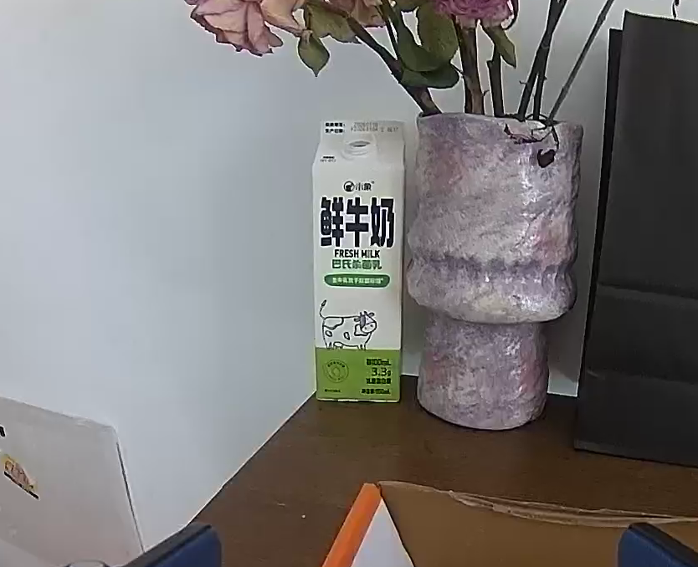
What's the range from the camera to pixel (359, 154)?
0.49 m
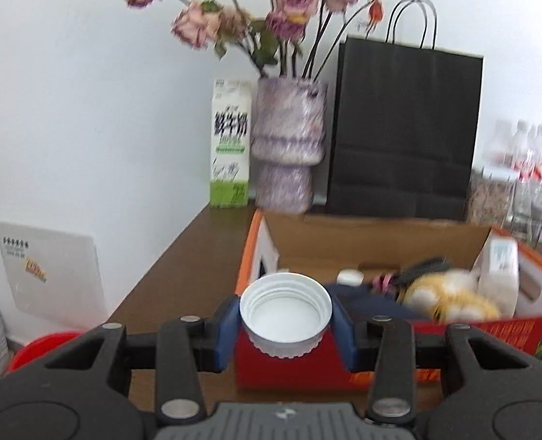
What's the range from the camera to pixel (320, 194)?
0.72 m
